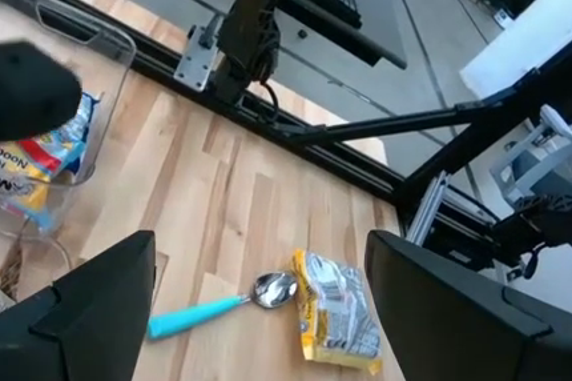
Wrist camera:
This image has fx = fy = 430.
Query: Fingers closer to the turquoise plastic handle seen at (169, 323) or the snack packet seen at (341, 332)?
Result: turquoise plastic handle
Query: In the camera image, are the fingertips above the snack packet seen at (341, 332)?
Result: yes
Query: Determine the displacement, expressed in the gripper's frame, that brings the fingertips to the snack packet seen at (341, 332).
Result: right 4.6 inches, down 10.6 inches, forward 11.2 inches
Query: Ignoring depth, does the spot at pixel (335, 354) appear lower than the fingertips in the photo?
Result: yes
